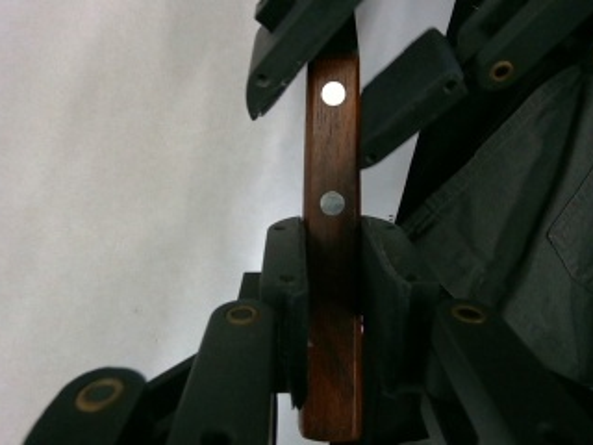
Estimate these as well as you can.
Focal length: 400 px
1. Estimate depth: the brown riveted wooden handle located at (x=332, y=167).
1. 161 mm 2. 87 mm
2. 87 mm
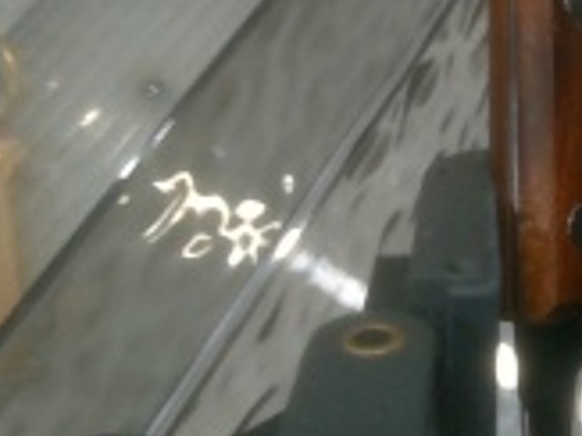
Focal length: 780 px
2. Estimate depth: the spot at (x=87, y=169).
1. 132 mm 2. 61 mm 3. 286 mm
3. 286 mm
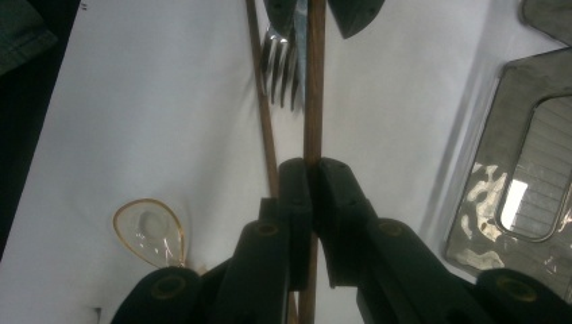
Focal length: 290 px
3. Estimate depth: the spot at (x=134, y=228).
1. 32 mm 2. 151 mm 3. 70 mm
2. 151 mm
